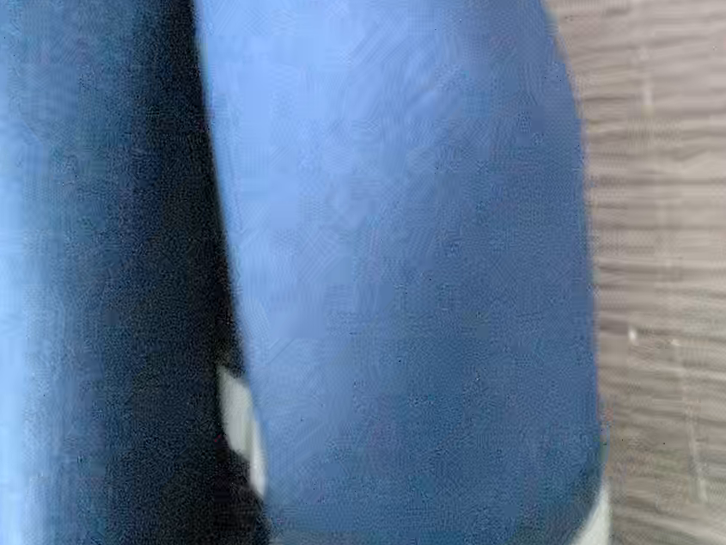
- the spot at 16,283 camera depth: 0.075 m
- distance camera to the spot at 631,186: 0.080 m
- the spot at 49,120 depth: 0.069 m
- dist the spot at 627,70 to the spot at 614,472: 0.059 m
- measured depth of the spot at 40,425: 0.078 m
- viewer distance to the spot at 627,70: 0.076 m
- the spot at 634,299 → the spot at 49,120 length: 0.081 m
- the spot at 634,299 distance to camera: 0.084 m
